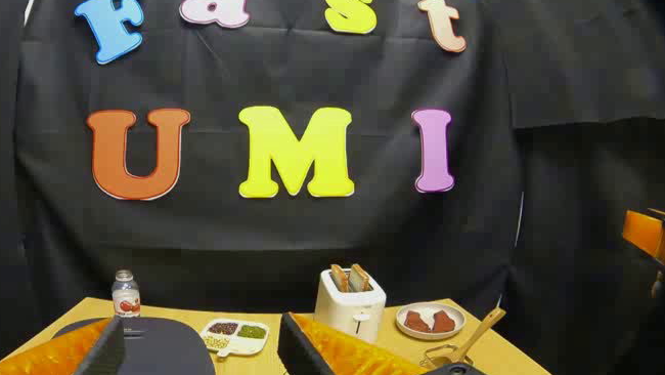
The camera sees the holder @ (448, 355) at a depth of 65.1 centimetres.
The range from the camera to the divided dish @ (234, 336) is 69.4 centimetres.
Between point (293, 214) and the small bottle @ (125, 295), the greater distance from the camera belongs to point (293, 214).
